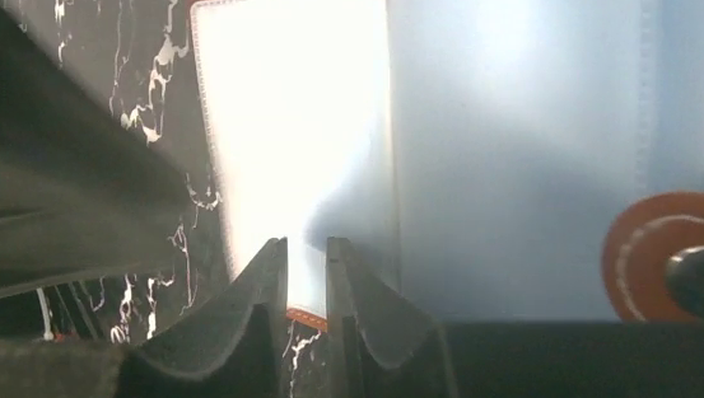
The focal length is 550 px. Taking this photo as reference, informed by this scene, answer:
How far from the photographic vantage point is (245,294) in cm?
9.9

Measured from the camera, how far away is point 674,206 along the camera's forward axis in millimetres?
79

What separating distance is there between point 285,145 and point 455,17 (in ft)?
0.22

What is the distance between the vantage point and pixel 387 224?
14.1cm

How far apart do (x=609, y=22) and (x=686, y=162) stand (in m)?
0.03

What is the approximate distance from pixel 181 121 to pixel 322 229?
10.4 cm

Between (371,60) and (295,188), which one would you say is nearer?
(371,60)

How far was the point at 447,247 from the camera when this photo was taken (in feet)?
0.42

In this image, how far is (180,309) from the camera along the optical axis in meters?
0.28

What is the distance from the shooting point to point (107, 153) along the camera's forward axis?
0.512 ft

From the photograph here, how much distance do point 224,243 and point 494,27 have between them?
0.496 ft

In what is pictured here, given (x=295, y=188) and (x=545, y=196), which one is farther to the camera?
(x=295, y=188)

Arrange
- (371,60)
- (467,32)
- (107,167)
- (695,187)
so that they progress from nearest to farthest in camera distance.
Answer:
(695,187) → (467,32) → (371,60) → (107,167)

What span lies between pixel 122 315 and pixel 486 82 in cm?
31.1

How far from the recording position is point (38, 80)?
0.14m

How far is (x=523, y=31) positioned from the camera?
10.4 cm

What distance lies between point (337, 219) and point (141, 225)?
54 millimetres

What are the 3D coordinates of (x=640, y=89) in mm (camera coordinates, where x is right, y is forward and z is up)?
(47, 92, 18)

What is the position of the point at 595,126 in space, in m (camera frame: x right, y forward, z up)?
(0.042, 0.098, 0.013)

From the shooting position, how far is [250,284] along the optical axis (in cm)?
10.5

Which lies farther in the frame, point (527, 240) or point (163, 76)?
point (163, 76)

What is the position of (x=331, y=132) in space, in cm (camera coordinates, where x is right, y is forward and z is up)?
(-0.6, 14.8, 1.8)

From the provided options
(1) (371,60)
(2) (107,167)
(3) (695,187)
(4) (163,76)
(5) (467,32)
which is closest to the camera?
(3) (695,187)
